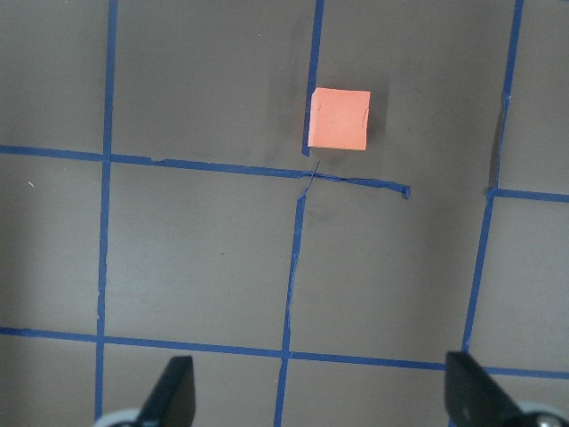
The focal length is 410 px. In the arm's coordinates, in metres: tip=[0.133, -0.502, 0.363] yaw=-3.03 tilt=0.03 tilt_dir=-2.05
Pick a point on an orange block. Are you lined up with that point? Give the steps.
Orange block: pixel (339, 111)
Where the gripper would land: (293, 238)
Gap right in the picture ~ 0.048 m
Gap up in the picture ~ 0.145 m
Picture right, in the arm's axes = (cos(yaw), sin(yaw)) = (cos(-3.03), sin(-3.03)) = (-0.994, -0.111)
Picture up, in the arm's axes = (-sin(yaw), cos(yaw)) = (0.111, -0.994)
Move = gap right * picture right + gap up * picture up = 0.048 * (-0.994, -0.111) + 0.145 * (0.111, -0.994) = (-0.032, -0.149) m
Target = tip + move = (0.133, -0.502) + (-0.032, -0.149) = (0.101, -0.651) m
Distance to move = sqrt((-0.032)**2 + (-0.149)**2) = 0.152 m
Lined up (within 0.02 m)? 0.152 >= 0.02, so no
